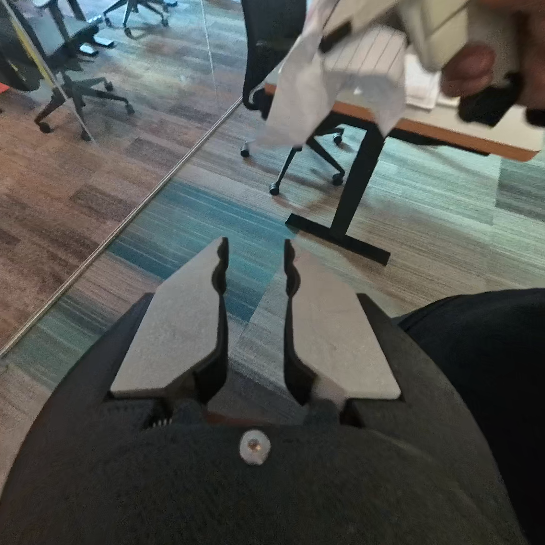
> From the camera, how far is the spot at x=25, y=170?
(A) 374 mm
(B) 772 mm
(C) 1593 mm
C
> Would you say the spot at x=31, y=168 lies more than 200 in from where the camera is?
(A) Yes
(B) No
B
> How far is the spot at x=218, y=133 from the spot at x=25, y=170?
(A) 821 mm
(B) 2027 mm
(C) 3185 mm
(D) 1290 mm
D
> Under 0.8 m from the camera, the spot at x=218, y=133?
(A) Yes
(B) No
B
